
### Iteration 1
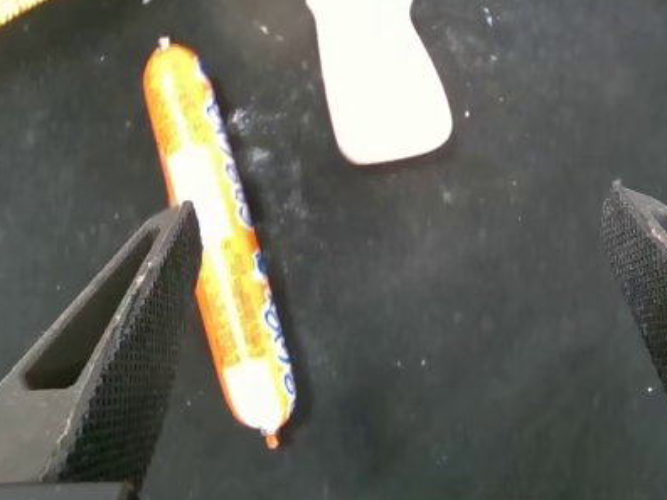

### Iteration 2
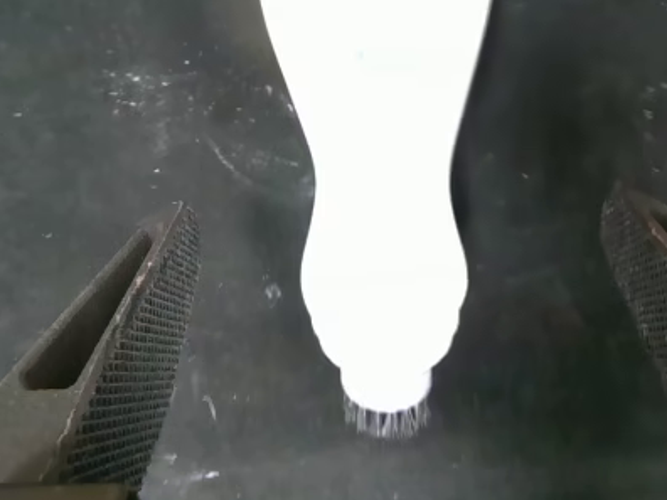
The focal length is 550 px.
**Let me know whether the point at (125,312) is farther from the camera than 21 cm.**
no

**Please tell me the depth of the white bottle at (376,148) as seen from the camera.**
12.0 cm

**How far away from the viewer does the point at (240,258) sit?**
16.1 cm

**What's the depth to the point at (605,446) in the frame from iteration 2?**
19.2 cm

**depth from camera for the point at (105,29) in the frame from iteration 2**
13.4 cm

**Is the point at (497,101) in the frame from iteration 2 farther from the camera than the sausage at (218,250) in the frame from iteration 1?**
no

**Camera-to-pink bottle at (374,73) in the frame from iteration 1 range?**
24.3 cm

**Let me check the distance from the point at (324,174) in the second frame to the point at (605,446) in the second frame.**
14.9 cm

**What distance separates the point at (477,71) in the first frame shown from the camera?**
28.2 cm

